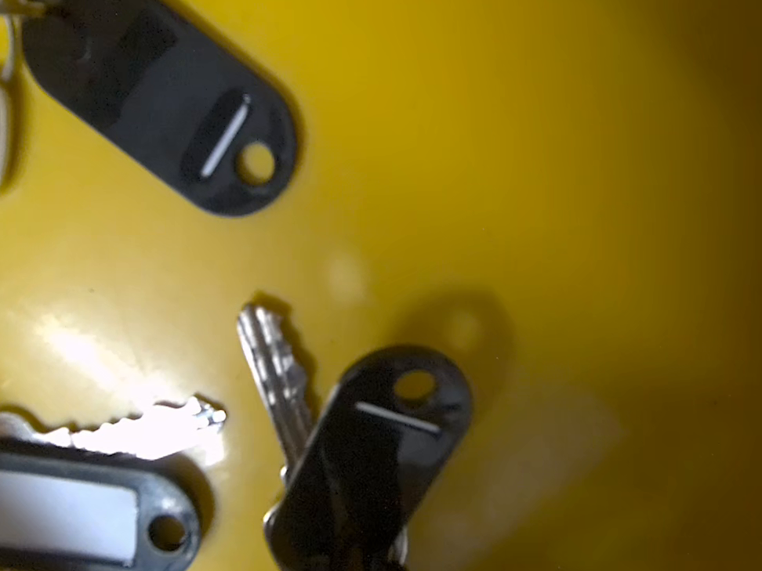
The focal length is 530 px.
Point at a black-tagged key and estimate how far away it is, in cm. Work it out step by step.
Pixel: (124, 61)
Endpoints: (116, 144), (202, 31)
Size in the image = √((202 - 116)² + (144 - 31)²) = 142 px
Real size ≈ 2.2 cm
Distance from the camera = focal length × real size / size in the image = 530 × 2.2 / 142 = 8.2 cm
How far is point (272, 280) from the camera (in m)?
0.093
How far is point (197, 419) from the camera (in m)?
0.097
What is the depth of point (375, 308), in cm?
9.3
